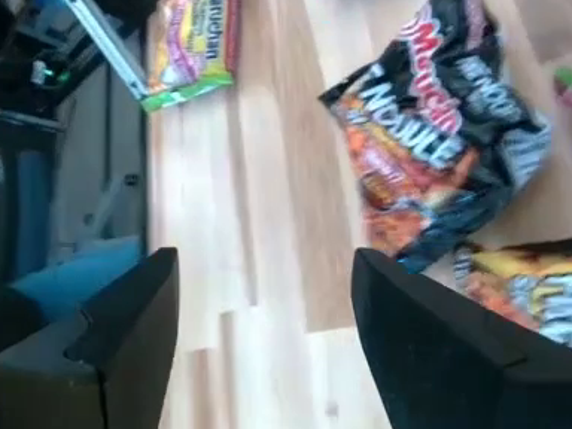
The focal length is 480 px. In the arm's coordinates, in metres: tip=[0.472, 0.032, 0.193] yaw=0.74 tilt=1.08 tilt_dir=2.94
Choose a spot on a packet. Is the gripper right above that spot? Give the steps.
Packet: pixel (447, 137)
Where the gripper would land: (551, 340)
Gap right in the image: about -0.008 m
Gap up in the image: about 0.092 m
Image right, in the arm's axes = (cos(yaw), sin(yaw)) = (cos(0.74), sin(0.74)) = (0.738, 0.674)
Image up, in the arm's axes = (-sin(yaw), cos(yaw)) = (-0.674, 0.738)
Move = gap right * image right + gap up * image up = -0.008 * (0.738, 0.674) + 0.092 * (-0.674, 0.738) = (-0.068, 0.063) m
Target = tip + move = (0.472, 0.032) + (-0.068, 0.063) = (0.404, 0.095) m
Distance to move = sqrt((-0.068)^2 + 0.063^2) = 0.093 m
Lined up (within 0.02 m)? 0.093 >= 0.02, so no
